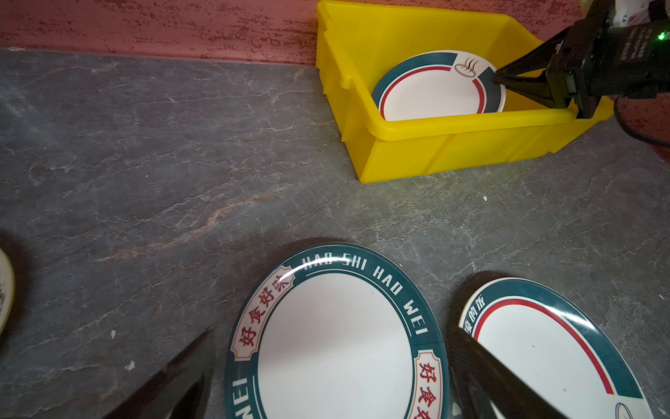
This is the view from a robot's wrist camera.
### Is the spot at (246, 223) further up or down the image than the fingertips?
Up

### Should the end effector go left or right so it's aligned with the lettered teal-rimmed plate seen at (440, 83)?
Right

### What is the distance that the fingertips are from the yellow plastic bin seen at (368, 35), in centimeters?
39.4 centimeters

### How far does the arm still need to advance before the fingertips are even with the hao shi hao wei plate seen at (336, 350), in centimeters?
6.9 centimeters

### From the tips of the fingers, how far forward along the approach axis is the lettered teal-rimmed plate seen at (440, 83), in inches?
12.5 inches

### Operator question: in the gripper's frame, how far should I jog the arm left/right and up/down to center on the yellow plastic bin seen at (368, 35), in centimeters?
Right: 5.4 centimeters, up: 14.4 centimeters

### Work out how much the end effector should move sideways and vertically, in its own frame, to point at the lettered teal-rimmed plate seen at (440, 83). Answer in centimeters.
Right: 15.7 centimeters, up: 8.4 centimeters

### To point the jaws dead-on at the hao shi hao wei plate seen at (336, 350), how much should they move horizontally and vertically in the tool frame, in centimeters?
Right: 0.3 centimeters, down: 10.8 centimeters

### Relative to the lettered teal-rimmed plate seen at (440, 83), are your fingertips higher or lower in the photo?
Lower

